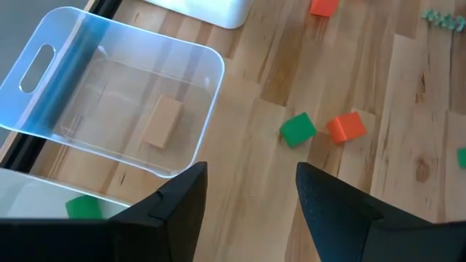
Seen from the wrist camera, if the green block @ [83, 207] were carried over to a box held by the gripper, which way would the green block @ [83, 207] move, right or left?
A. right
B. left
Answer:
A
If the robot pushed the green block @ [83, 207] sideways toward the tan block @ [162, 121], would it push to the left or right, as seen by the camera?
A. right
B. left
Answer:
A
